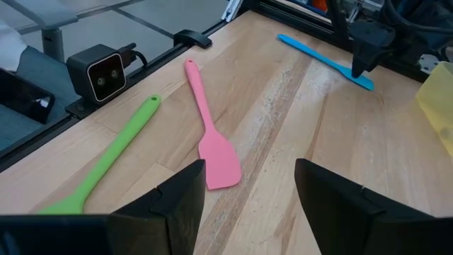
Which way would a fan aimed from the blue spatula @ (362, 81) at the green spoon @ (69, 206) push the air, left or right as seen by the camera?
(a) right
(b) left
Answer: (b) left
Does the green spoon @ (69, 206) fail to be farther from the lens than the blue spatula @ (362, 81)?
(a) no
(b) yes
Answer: (b) yes
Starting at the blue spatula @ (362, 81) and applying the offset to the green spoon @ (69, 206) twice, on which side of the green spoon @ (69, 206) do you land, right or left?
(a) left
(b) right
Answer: (a) left
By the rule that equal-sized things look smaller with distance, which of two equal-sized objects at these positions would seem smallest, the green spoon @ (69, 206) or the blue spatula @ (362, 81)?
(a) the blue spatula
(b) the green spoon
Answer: (a) the blue spatula
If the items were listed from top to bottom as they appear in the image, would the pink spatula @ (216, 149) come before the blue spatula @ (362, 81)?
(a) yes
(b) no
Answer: (b) no
